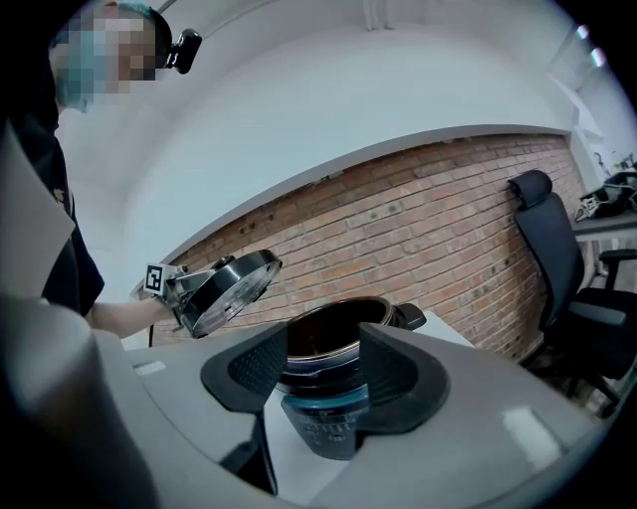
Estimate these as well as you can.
Compute the depth of point column 334, row 113 in camera coordinates. Measure in cm. Tell me briefly.
Looks like 51.3 cm.
Tell me the distance from the camera to point column 418, row 151. Measure in cm. Tell me briefly.
Depth: 55.3 cm.
please estimate depth for point column 415, row 158
Measure in cm. Answer in a sentence.
It's 55.7 cm away.
How much distance separates the camera from point column 365, row 158? Measure in cm. Answer in a sentence.
The depth is 55.0 cm.
Order point column 375, row 247 and point column 185, row 245 by distance to the camera: which is closest? Tell me briefly.
Point column 375, row 247, it seems.
Say the depth of point column 380, row 255. Measure in cm. Answer in a sentence.
The depth is 58.8 cm.
